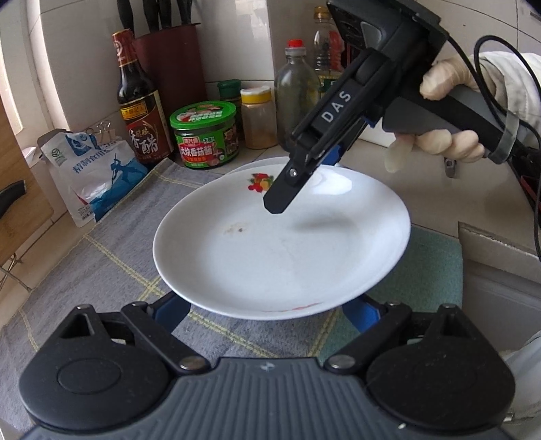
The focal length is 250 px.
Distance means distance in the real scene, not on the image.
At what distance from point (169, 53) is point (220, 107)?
0.138m

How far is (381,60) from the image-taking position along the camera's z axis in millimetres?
117

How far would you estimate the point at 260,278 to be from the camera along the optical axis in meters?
0.155

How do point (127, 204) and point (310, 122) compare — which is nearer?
point (310, 122)

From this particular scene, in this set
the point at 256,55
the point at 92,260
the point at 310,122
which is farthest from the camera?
the point at 256,55

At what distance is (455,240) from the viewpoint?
0.732 ft

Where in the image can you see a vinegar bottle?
[140, 111]

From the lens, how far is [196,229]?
7.17 inches

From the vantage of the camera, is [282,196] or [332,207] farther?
[332,207]

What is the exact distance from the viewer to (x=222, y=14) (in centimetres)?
32.3

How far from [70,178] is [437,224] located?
48.5 centimetres

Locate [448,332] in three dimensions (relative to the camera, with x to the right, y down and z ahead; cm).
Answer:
(6.8, 4.2, 7.2)

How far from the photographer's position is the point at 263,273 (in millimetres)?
158

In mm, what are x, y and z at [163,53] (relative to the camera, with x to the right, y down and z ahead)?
(-173, -274, 323)

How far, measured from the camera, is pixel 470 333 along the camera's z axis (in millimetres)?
60

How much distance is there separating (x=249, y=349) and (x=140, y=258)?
157 mm

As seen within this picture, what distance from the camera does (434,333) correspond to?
64mm

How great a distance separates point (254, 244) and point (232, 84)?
0.317m
